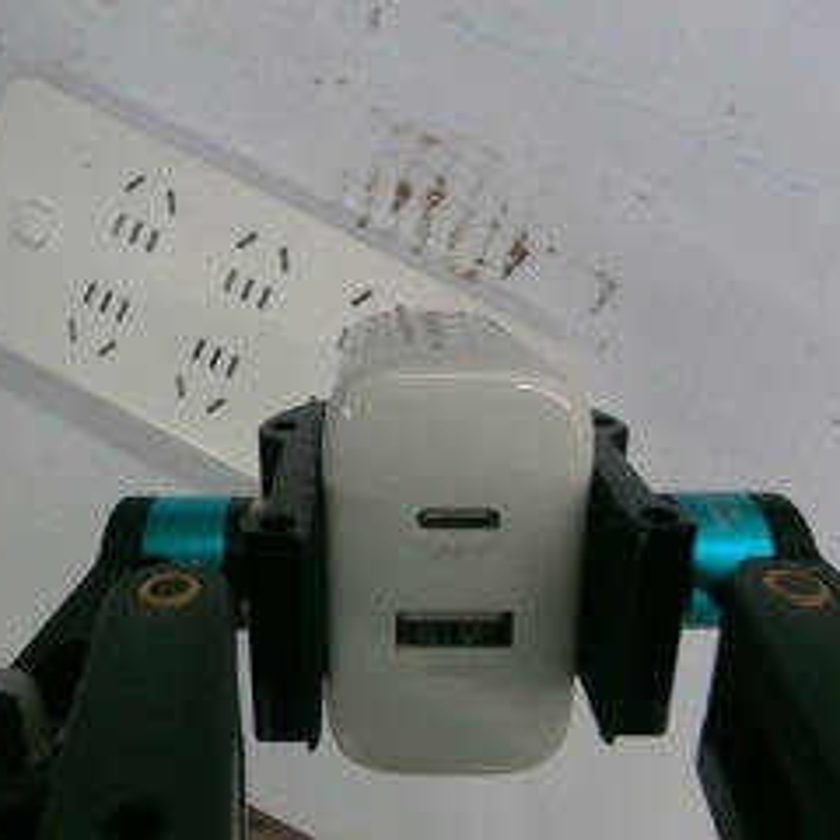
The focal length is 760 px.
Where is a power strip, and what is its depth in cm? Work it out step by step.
Position in the image: (138, 271)
Edge pixels: (179, 434), (293, 209)
Apparent size = sqrt((293 - 179)**2 + (434 - 209)**2) = 252 px
Real size ~ 8.4 cm
Depth = focal length * real size / apparent size = 760 * 8.4 / 252 = 25.3 cm
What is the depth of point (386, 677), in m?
0.092
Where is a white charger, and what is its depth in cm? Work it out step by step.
Position in the image: (456, 439)
Edge pixels: (330, 542), (582, 542)
Apparent size = 582 - 330 = 252 px
Real size ~ 2.9 cm
Depth = focal length * real size / apparent size = 760 * 2.9 / 252 = 8.7 cm
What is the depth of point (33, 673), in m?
0.070
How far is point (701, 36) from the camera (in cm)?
25.1
